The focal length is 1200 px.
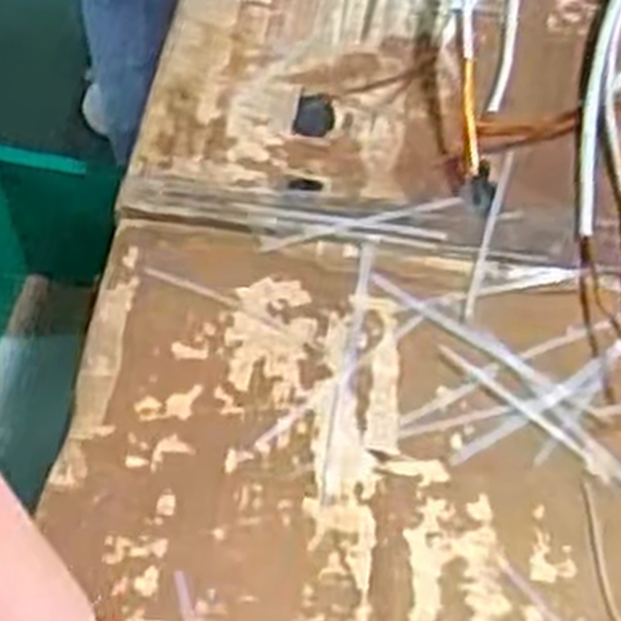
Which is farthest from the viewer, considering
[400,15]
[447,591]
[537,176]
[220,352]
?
[400,15]

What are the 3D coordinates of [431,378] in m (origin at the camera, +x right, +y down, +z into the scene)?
(0.059, 0.033, 0.597)

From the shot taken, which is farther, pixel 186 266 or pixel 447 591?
pixel 186 266

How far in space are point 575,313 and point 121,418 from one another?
0.767ft

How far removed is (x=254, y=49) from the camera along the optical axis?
0.718m

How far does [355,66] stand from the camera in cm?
71.3

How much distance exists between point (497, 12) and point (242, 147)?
0.197m

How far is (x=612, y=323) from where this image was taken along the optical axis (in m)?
0.613

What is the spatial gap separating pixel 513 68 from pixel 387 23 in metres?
0.086

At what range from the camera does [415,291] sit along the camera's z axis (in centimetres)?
62.5

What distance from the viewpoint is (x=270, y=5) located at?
0.744 meters

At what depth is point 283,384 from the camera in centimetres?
59.6

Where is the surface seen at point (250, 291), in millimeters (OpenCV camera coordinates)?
(-31, -10, 622)

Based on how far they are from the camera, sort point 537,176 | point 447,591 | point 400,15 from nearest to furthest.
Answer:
point 447,591 → point 537,176 → point 400,15

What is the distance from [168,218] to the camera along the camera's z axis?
0.646m

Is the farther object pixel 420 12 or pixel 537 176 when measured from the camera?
pixel 420 12

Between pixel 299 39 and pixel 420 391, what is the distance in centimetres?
25.2

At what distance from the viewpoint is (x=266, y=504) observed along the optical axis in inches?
21.89

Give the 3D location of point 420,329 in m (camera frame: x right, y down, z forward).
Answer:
(0.055, 0.010, 0.614)

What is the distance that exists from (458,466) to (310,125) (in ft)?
0.746

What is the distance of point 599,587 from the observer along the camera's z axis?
21.26 inches

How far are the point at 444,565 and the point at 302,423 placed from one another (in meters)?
0.094

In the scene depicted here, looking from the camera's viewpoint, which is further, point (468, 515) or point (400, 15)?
point (400, 15)
